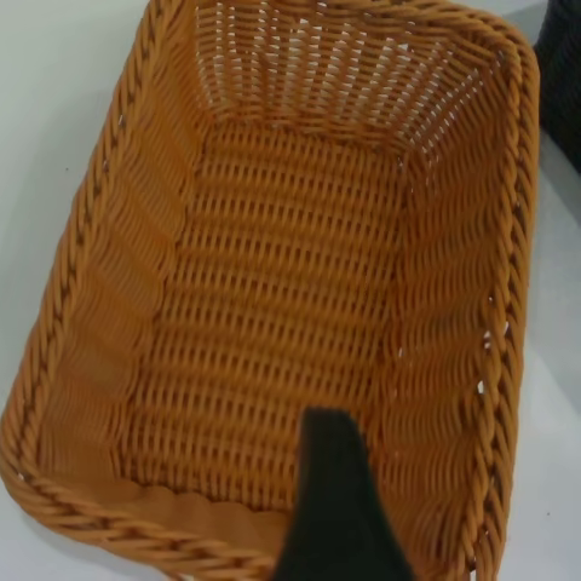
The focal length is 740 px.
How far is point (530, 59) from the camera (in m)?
0.401
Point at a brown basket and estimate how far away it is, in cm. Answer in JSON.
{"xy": [291, 291], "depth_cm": 45.7}
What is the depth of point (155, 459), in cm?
41.7
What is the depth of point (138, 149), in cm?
41.6
